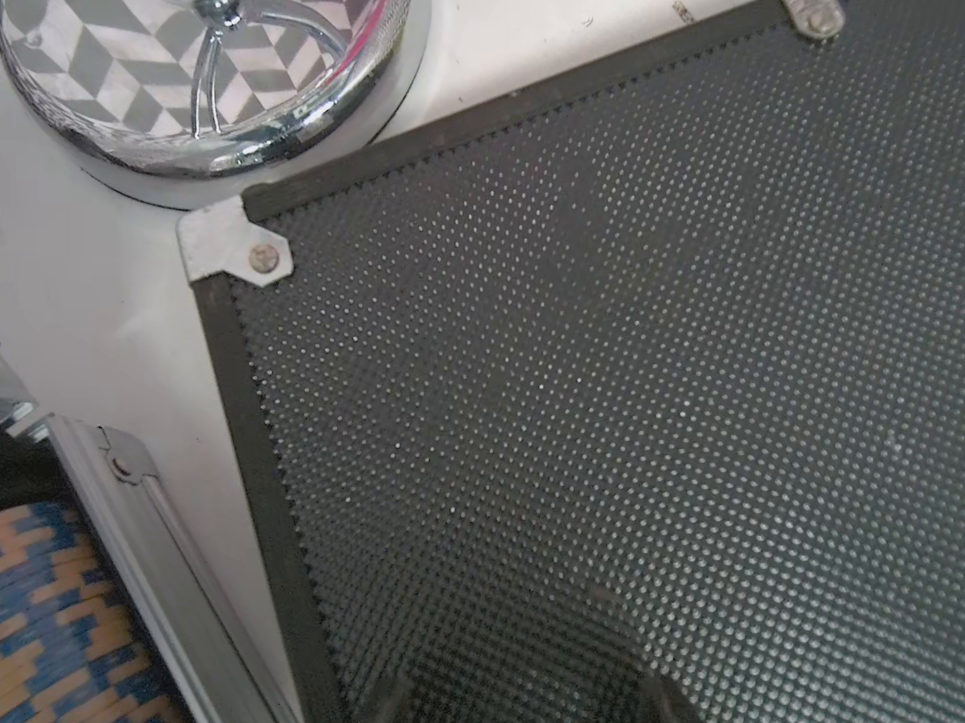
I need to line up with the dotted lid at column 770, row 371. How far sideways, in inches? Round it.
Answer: Something like 2 inches to the right.
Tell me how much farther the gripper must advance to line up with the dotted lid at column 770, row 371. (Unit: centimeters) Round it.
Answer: Roughly 3 centimeters ahead of the tips.
